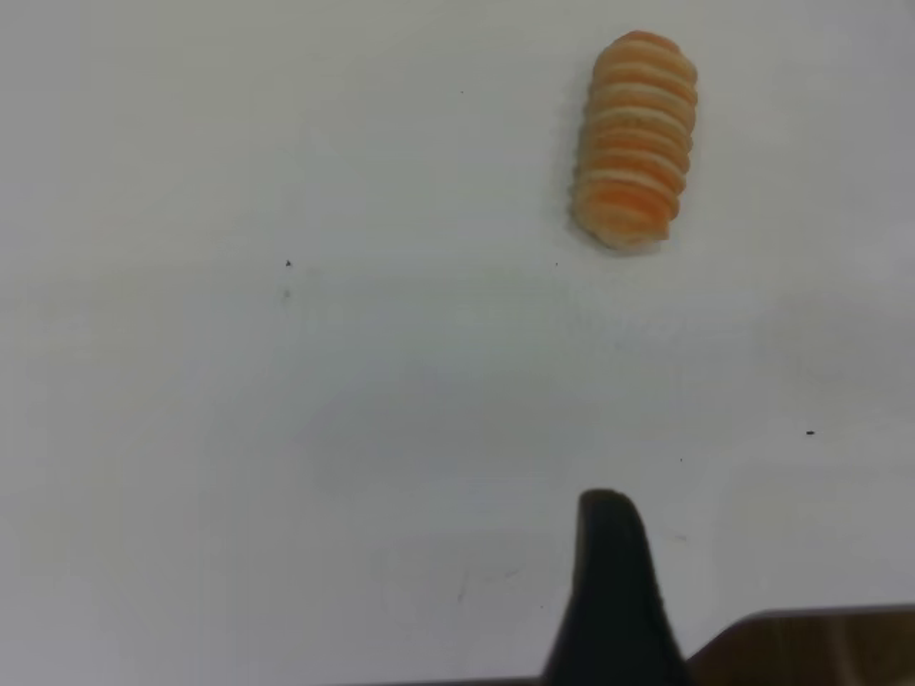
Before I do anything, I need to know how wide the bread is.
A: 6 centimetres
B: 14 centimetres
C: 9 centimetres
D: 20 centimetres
A
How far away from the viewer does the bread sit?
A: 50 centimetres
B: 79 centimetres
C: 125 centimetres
A
